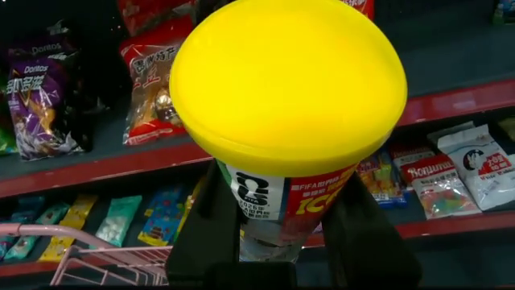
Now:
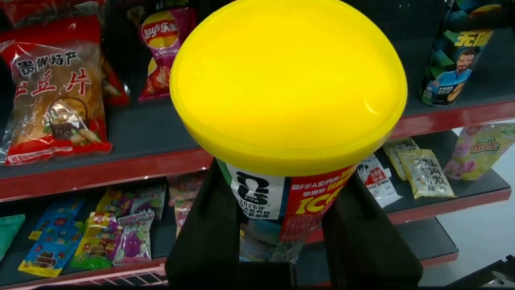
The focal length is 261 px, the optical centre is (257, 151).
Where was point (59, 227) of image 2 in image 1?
[165, 207]
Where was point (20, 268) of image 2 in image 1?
[139, 237]
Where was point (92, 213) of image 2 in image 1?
[189, 197]
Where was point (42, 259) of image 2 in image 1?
[154, 232]
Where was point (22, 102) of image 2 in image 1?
[137, 93]
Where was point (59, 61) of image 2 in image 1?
[162, 57]
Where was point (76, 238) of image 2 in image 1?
[178, 217]
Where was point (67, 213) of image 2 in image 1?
[171, 196]
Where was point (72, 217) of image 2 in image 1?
[174, 199]
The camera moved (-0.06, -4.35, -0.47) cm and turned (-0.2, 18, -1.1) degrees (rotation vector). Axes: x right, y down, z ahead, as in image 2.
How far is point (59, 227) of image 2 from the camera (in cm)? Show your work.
Same point in image 1: (165, 207)
Lens distortion: small
Without the rotation = (165, 207) rotated by (0.2, -18, 1.1) degrees = (56, 213)
Shift in y = 213 − 227 = -14 px
Pixels from centre = 213 − 151 = 62 px
Depth = (focal length × move down − pixels from centre × move ahead) ÷ shift = (261 × (-4.35) − 62 × (-0.47)) ÷ (-14) = (-1135.35 − (-29.14)) ÷ (-14) = -1106.21 ÷ (-14) = 79.0 cm
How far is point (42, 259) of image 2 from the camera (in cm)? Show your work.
Same point in image 1: (154, 232)
Lens distortion: small
Without the rotation = (154, 232) rotated by (0.2, -18, 1.1) degrees = (40, 244)
Shift in y = 244 − 259 = -15 px
Pixels from centre = 244 − 151 = 93 px
Depth = (focal length × move down − pixels from centre × move ahead) ÷ shift = (261 × (-4.35) − 93 × (-0.47)) ÷ (-15) = (-1135.35 − (-43.71)) ÷ (-15) = -1091.64 ÷ (-15) = 72.8 cm
